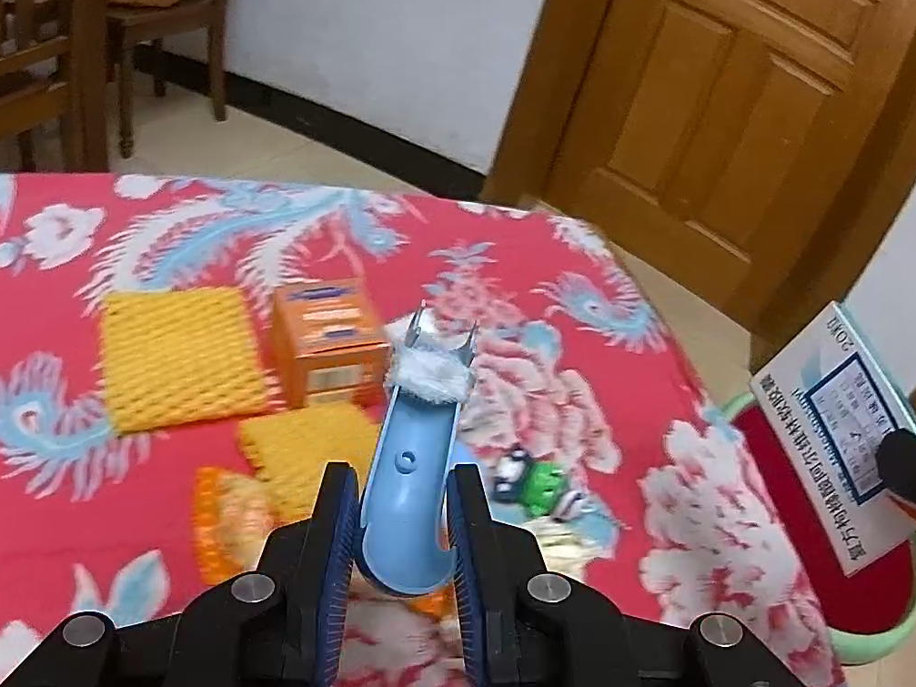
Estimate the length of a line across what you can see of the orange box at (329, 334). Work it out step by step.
True size ≈ 5.7 cm
Opposite edges: (328, 281), (332, 400)
Apparent size = √((332 − 328)² + (400 − 281)²) = 119 px
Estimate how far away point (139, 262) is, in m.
0.317
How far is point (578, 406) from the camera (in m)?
0.309
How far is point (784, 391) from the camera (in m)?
0.178
